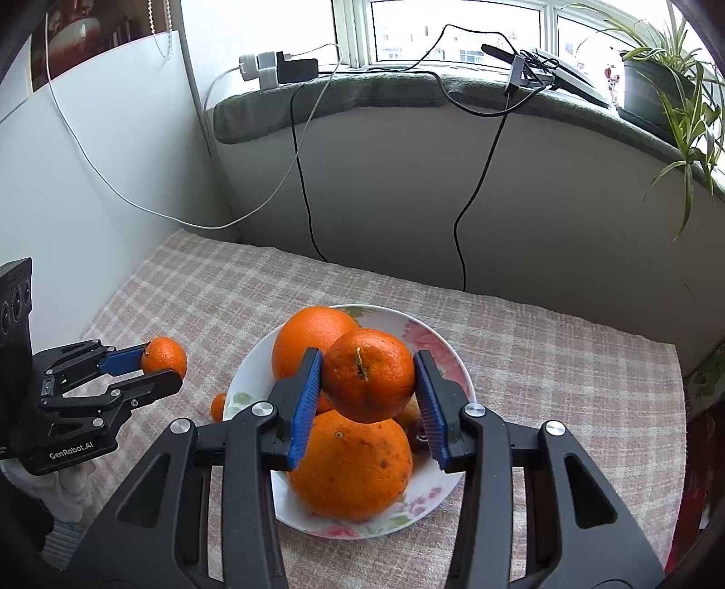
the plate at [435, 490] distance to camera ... 130 mm
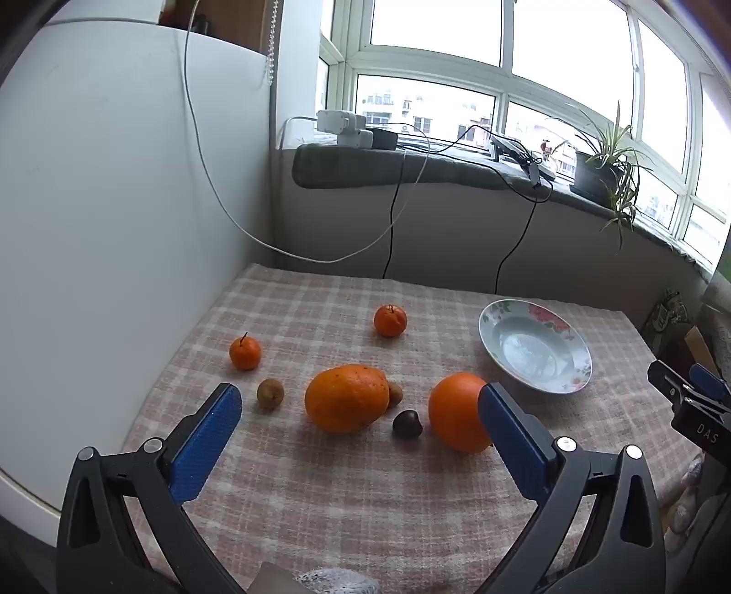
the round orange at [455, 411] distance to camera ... 210 mm
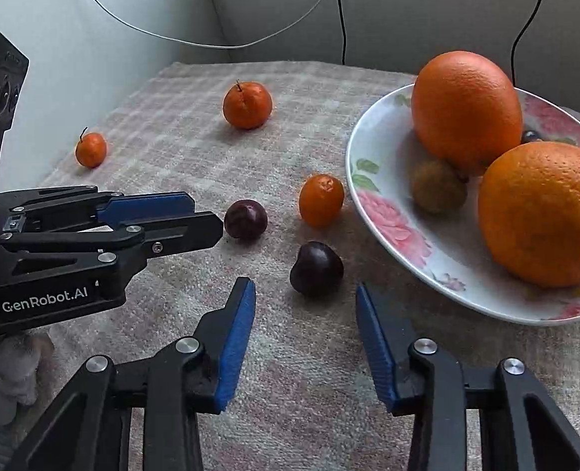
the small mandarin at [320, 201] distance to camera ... 157 mm
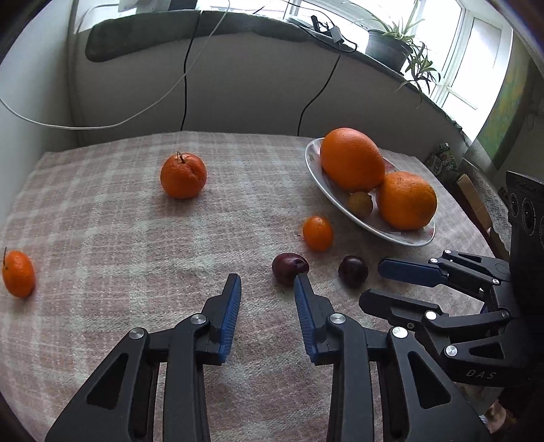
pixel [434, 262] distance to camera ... 124 mm
